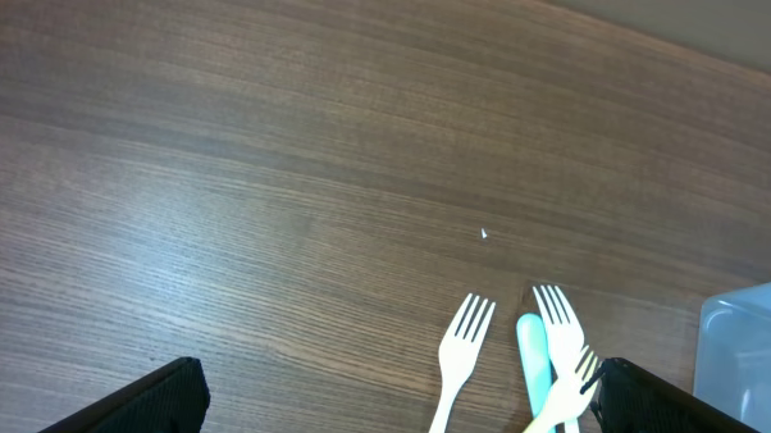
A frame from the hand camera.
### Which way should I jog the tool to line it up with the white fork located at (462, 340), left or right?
Right

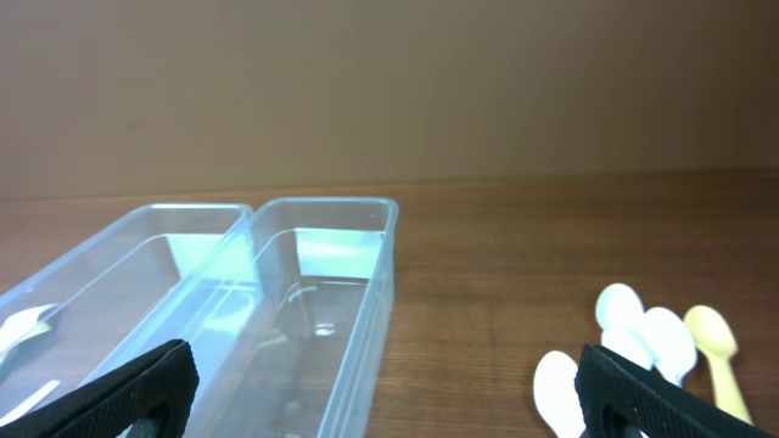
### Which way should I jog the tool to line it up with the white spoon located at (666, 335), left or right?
Right

